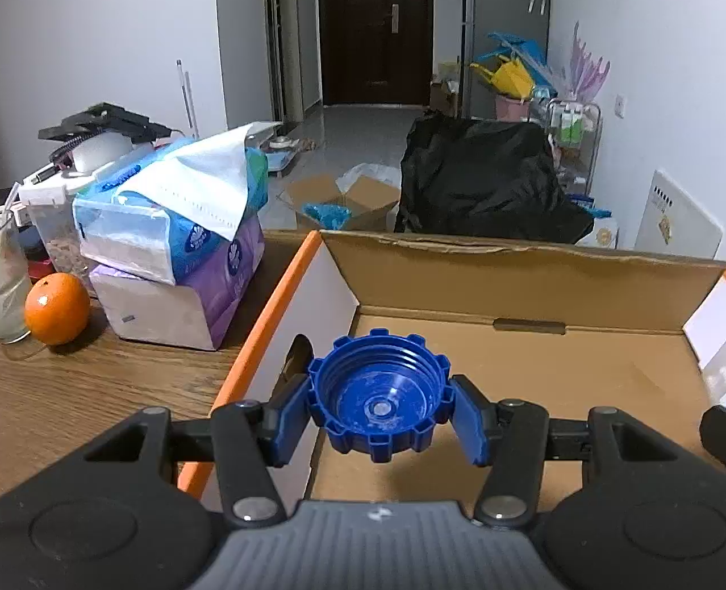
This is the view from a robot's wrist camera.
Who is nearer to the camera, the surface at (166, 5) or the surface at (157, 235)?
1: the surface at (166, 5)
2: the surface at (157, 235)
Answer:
2
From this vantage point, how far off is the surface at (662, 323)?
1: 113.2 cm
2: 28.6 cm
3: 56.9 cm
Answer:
2
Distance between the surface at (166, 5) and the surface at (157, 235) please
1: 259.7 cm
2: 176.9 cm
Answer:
1
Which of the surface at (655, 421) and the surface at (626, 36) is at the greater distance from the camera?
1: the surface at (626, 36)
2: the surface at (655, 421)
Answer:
1
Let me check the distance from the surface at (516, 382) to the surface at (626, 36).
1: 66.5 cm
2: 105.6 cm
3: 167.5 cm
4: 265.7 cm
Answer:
3
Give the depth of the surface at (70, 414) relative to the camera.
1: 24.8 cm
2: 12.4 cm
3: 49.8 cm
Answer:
1
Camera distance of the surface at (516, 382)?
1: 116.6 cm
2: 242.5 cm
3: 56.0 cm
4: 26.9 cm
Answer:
4
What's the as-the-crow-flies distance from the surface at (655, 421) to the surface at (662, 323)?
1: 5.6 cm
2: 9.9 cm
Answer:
2
